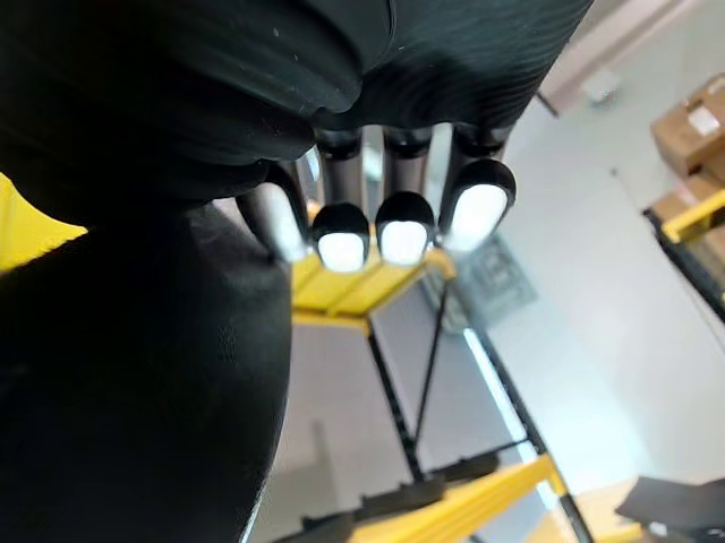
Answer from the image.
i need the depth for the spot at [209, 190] 6.9 cm
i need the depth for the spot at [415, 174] 11.9 cm
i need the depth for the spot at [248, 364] 7.5 cm
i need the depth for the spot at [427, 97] 8.1 cm
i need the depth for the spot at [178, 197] 6.8 cm
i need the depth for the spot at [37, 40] 4.1 cm
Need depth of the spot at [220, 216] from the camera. 8.3 cm
